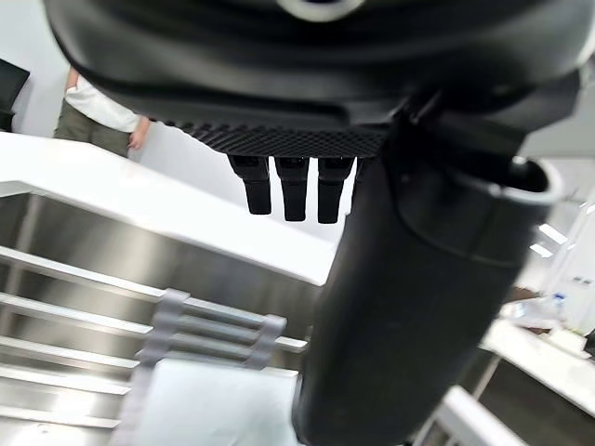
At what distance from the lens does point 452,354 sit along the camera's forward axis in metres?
0.06

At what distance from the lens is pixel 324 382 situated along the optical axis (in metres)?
0.07

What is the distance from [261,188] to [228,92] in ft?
0.37

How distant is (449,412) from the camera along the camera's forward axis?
23.9 centimetres

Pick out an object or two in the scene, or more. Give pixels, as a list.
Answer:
- blurred cup (214, 400)

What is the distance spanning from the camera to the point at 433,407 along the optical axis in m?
0.07

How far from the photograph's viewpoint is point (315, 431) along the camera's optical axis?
0.08 metres

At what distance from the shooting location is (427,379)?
6.6 centimetres

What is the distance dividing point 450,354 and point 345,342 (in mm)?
24

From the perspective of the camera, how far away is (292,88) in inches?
1.75

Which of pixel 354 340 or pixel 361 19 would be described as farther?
pixel 354 340

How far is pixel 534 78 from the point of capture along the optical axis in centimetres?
4.1

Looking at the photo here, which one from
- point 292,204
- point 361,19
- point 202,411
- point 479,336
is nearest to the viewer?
point 361,19

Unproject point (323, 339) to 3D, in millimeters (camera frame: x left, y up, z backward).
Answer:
(-3, -28, -74)

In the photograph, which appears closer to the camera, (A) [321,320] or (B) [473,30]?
(B) [473,30]

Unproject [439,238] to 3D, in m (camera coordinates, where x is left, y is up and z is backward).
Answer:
(-0.023, -0.001, -0.051)

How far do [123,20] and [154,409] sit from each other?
0.495 feet

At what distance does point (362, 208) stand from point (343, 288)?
0.064ft
